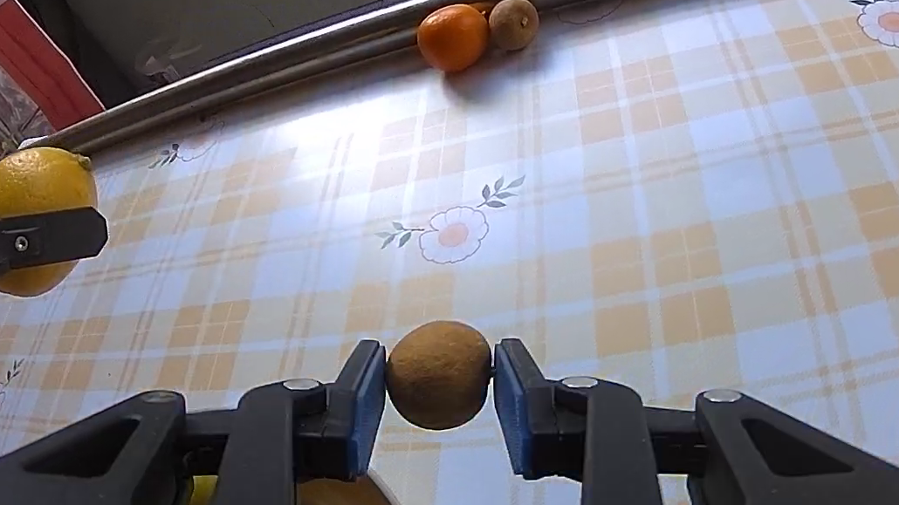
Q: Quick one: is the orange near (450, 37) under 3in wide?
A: Yes
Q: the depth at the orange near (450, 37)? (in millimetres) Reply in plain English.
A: In camera coordinates, the orange near (450, 37) has a depth of 340mm.
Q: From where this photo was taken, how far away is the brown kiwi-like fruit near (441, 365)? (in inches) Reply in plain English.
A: From where the picture was taken, the brown kiwi-like fruit near (441, 365) is about 5.1in away.
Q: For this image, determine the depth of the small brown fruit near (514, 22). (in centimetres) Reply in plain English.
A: The camera is separated from the small brown fruit near (514, 22) by 33.4cm.
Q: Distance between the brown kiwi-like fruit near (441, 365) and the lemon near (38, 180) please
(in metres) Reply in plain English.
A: The distance from the brown kiwi-like fruit near (441, 365) to the lemon near (38, 180) is 0.178m.
